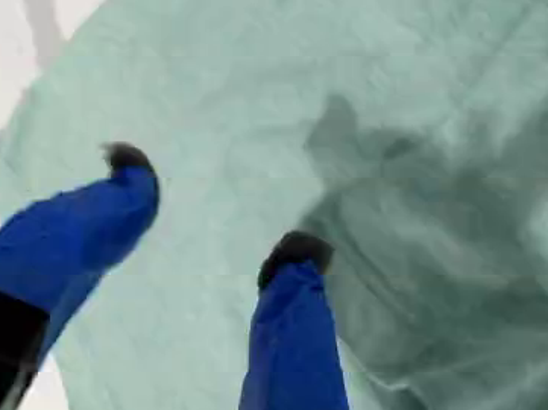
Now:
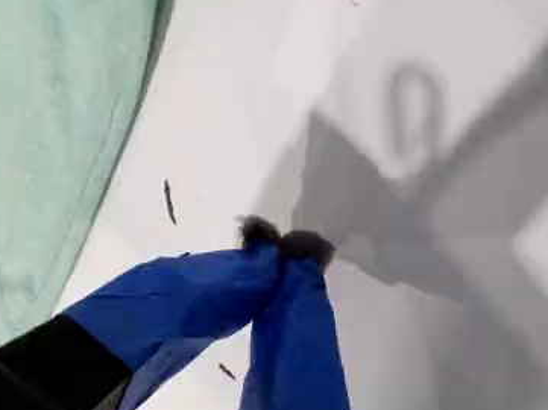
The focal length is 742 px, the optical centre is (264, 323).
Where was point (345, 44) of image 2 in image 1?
out of view
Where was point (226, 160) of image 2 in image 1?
out of view
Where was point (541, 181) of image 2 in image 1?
out of view
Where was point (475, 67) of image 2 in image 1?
out of view
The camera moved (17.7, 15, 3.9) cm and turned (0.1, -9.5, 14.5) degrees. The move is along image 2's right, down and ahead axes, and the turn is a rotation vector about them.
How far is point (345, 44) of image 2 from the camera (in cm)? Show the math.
Match in image 1: out of view, so can't triangulate
Depth by eye ≈ 16.8 cm
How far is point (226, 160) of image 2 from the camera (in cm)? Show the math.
Match in image 1: out of view, so can't triangulate
Depth by eye ≈ 20.3 cm
